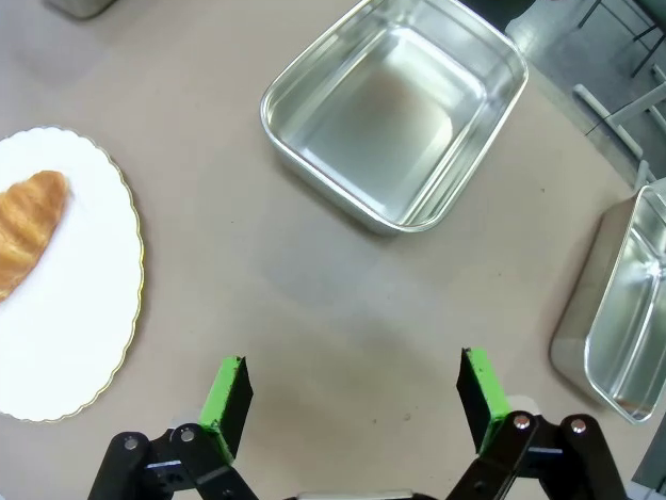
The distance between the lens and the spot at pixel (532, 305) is 27.3 centimeters.
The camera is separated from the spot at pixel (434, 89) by 28.7 centimeters.
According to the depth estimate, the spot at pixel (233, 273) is 24.9 centimeters from the camera.
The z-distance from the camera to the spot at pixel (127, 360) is 23.0 centimeters.
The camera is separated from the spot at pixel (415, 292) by 26.3 centimeters.
